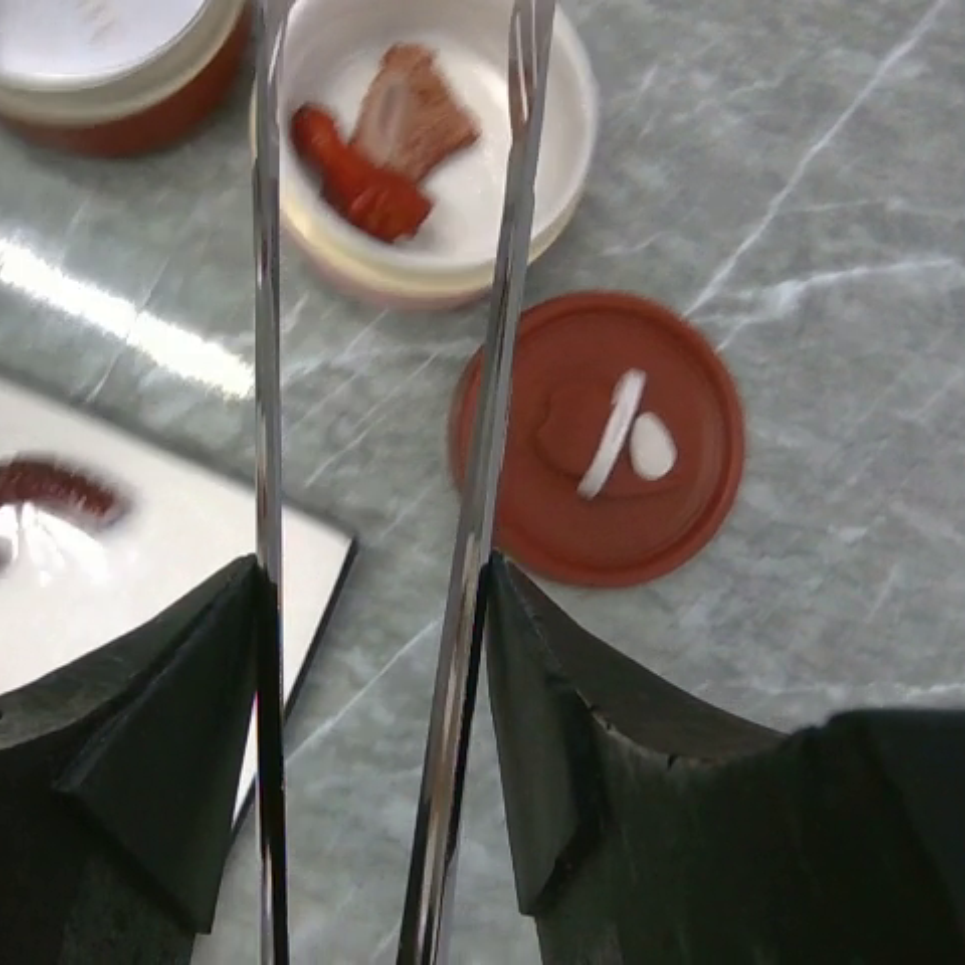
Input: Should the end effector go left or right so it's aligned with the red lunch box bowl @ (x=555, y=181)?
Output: Confirmed: right.
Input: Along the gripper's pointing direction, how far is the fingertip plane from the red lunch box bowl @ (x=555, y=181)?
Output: Something like 0.173 m.
